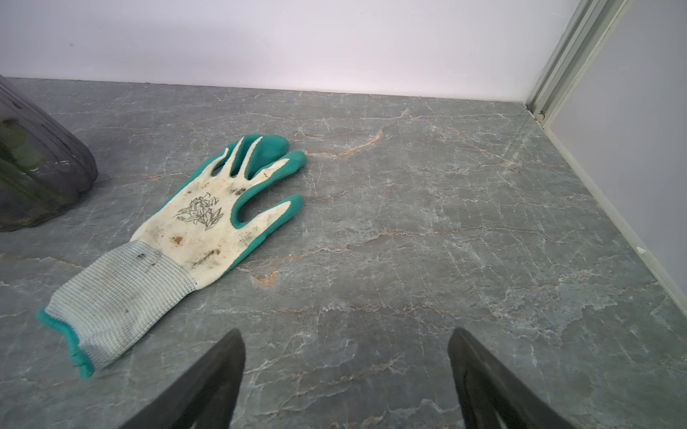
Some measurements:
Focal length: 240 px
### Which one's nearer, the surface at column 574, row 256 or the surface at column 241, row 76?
The surface at column 574, row 256

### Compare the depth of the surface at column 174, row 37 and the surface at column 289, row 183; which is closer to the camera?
The surface at column 289, row 183

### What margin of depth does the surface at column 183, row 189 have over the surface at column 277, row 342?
2.7 inches

